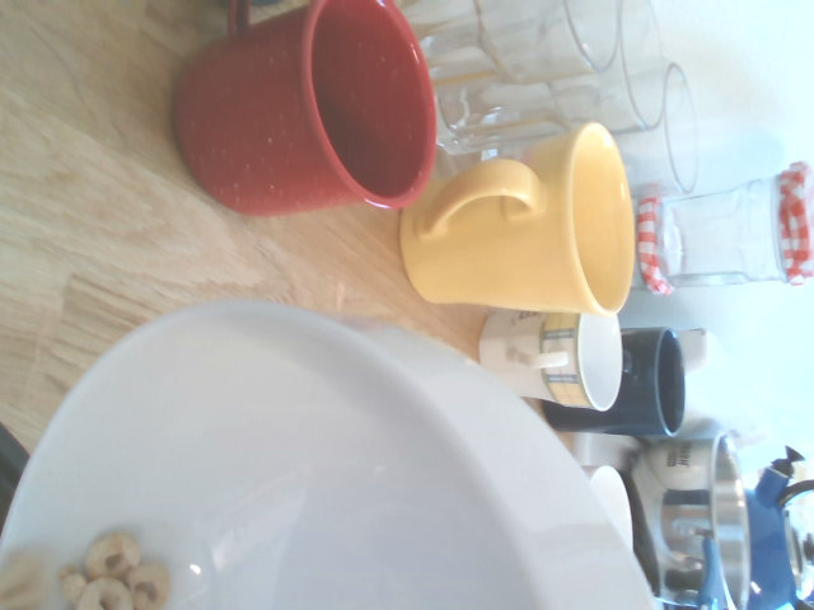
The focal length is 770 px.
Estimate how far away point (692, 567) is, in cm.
71.5
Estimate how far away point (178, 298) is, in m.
0.330
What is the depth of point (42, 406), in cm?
27.9
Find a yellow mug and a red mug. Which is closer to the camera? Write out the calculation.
Yellow mug: pixel (515, 235), depth ≈ 39.8 cm
Red mug: pixel (307, 111), depth ≈ 27.4 cm
Comparison: 27.4 < 39.8
Answer: red mug
